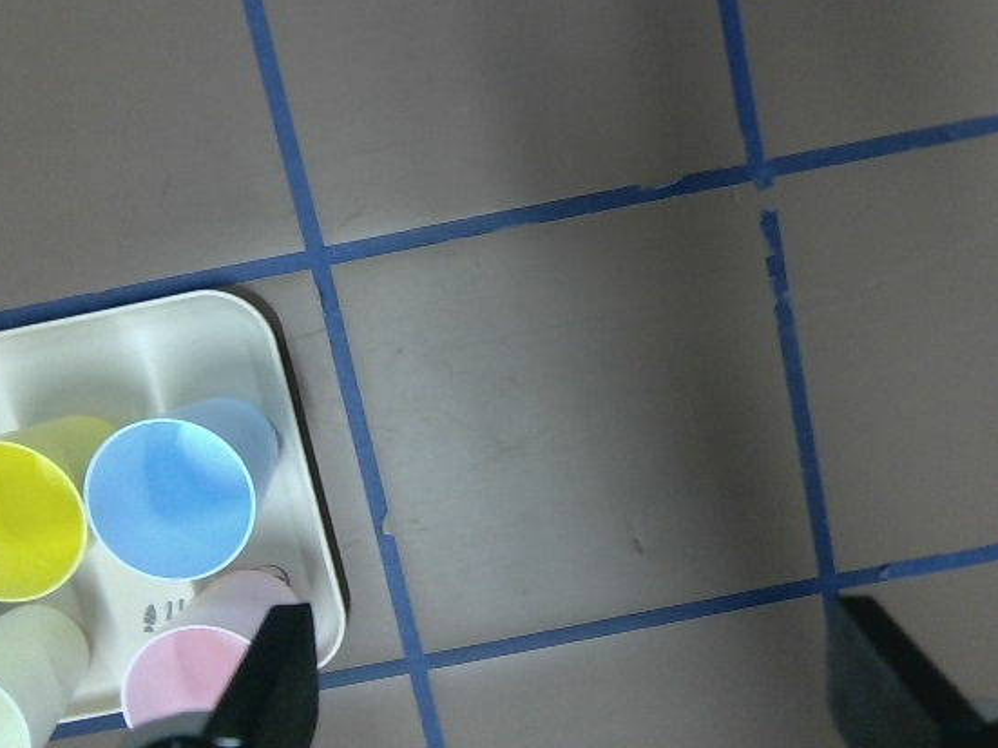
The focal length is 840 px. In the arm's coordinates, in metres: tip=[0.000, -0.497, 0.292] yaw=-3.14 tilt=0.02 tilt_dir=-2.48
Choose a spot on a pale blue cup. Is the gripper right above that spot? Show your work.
Pale blue cup: at (176, 484)
Where the gripper would land: (520, 365)
Error right in the image ≈ -0.183 m
Error up in the image ≈ -0.057 m
Image right, in the arm's axes = (cos(yaw), sin(yaw)) = (cos(-3.14), sin(-3.14)) = (-1.000, -0.002)
Image up, in the arm's axes = (-sin(yaw), cos(yaw)) = (0.002, -1.000)
Move = error right × image right + error up × image up = -0.183 × (-1.000, -0.002) + (-0.057) × (0.002, -1.000) = (0.183, 0.057) m
New position = tip + move = (0.000, -0.497) + (0.183, 0.057) = (0.183, -0.440) m
Length of the move = √(0.183² + 0.057²) = 0.192 m
Lined up (within 0.02 m)? 0.192 ≥ 0.02, so no
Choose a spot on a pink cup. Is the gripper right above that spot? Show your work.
Pink cup: at (180, 674)
Where the gripper would land: (520, 365)
Error right in the image ≈ -0.165 m
Error up in the image ≈ -0.132 m
Image right, in the arm's axes = (cos(yaw), sin(yaw)) = (cos(-3.14), sin(-3.14)) = (-1.000, -0.002)
Image up, in the arm's axes = (-sin(yaw), cos(yaw)) = (0.002, -1.000)
Move = error right × image right + error up × image up = -0.165 × (-1.000, -0.002) + (-0.132) × (0.002, -1.000) = (0.165, 0.132) m
New position = tip + move = (0.000, -0.497) + (0.165, 0.132) = (0.165, -0.365) m
Length of the move = √(0.165² + 0.132²) = 0.211 m
Lined up (within 0.02 m)? 0.211 ≥ 0.02, so no
